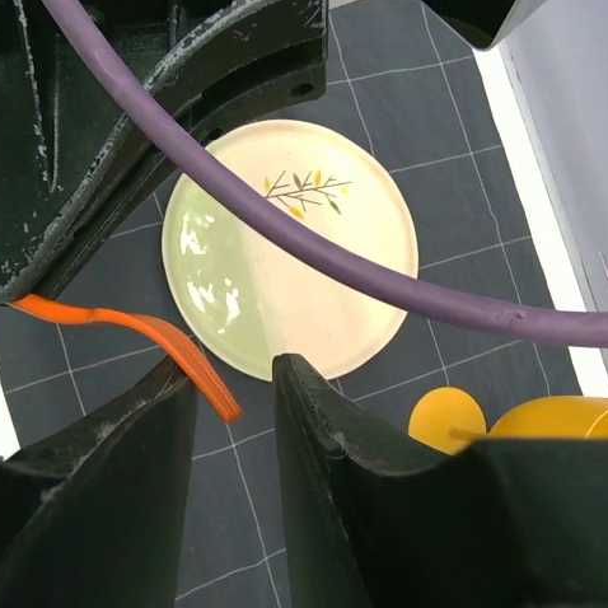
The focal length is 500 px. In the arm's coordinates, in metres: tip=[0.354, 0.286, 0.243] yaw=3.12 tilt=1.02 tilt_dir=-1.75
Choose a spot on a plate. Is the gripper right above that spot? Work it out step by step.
Plate: pixel (253, 303)
Spot straight below the gripper: (163, 361)
Error right in the image ~ 0.068 m
Error up in the image ~ 0.044 m
Image right, in the arm's axes = (cos(yaw), sin(yaw)) = (cos(3.12), sin(3.12)) = (-1.000, 0.022)
Image up, in the arm's axes = (-sin(yaw), cos(yaw)) = (-0.022, -1.000)
Move = error right * image right + error up * image up = 0.068 * (-1.000, 0.022) + 0.044 * (-0.022, -1.000) = (-0.069, -0.043) m
New position = tip + move = (0.354, 0.286) + (-0.069, -0.043) = (0.285, 0.243) m
Length of the move = sqrt((-0.069)**2 + (-0.043)**2) = 0.081 m
Lined up (within 0.02 m)? 0.081 >= 0.02, so no
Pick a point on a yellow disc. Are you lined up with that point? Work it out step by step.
Yellow disc: pixel (445, 417)
Spot straight below the gripper: (163, 361)
Error right in the image ~ 0.236 m
Error up in the image ~ -0.047 m
Image right, in the arm's axes = (cos(yaw), sin(yaw)) = (cos(3.12), sin(3.12)) = (-1.000, 0.022)
Image up, in the arm's axes = (-sin(yaw), cos(yaw)) = (-0.022, -1.000)
Move = error right * image right + error up * image up = 0.236 * (-1.000, 0.022) + (-0.047) * (-0.022, -1.000) = (-0.235, 0.052) m
New position = tip + move = (0.354, 0.286) + (-0.235, 0.052) = (0.119, 0.338) m
Length of the move = sqrt((-0.235)**2 + 0.052**2) = 0.241 m
Lined up (within 0.02 m)? 0.241 >= 0.02, so no
